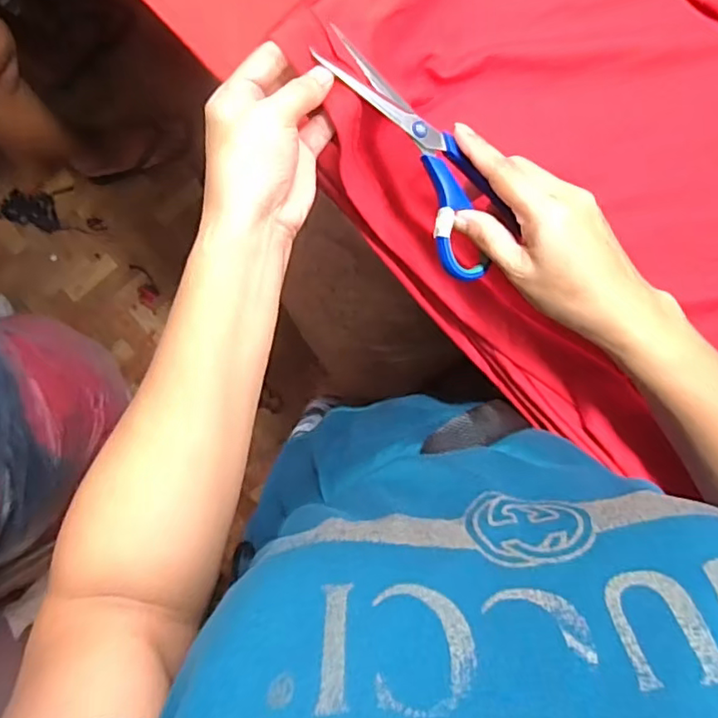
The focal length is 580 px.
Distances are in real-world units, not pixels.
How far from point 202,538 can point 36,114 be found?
0.986 meters

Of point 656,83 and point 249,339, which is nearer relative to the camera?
point 249,339

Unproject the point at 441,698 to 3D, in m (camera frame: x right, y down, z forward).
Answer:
(0.024, 0.097, 0.192)

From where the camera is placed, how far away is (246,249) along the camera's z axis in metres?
0.305

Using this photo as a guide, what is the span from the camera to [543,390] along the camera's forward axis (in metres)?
0.415

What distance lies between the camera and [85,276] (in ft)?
4.618

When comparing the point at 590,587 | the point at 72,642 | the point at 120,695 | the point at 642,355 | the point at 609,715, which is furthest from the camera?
the point at 642,355

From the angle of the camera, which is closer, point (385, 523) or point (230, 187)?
point (385, 523)

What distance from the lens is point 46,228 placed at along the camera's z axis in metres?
1.396

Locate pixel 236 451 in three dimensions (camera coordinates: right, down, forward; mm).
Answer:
(-67, 46, 332)

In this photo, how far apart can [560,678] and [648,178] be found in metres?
0.358

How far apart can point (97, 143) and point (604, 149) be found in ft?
4.362

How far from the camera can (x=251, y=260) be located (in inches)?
12.14

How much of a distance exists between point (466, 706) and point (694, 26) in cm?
43.7

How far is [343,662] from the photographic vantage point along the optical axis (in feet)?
0.657

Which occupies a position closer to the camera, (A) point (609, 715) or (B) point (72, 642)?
(A) point (609, 715)

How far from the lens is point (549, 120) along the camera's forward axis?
422 mm

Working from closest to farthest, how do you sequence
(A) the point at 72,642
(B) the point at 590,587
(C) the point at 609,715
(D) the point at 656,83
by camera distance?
1. (C) the point at 609,715
2. (B) the point at 590,587
3. (A) the point at 72,642
4. (D) the point at 656,83

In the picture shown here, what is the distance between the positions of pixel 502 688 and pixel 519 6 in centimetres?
41.5

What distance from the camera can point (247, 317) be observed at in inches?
12.48

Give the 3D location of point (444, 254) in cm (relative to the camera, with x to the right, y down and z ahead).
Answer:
(5.3, -6.9, 35.6)

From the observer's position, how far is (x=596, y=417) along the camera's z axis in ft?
1.325

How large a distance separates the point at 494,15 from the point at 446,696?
0.407 metres
